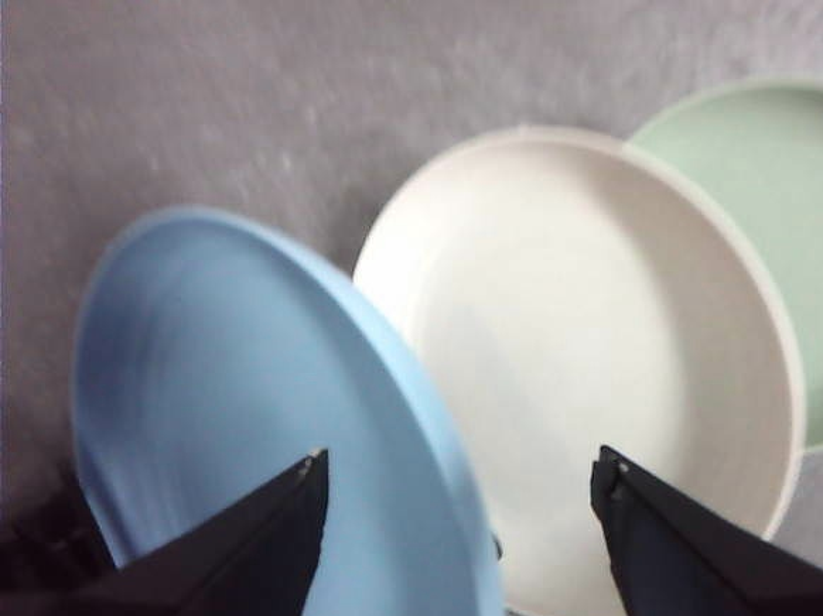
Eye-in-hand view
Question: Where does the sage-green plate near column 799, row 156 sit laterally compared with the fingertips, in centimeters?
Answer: Just about 18.0 centimeters right.

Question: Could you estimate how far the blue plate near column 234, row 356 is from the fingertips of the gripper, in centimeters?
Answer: It's 11.1 centimeters.

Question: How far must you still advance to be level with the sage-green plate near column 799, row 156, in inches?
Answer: About 9.6 inches, forward only.

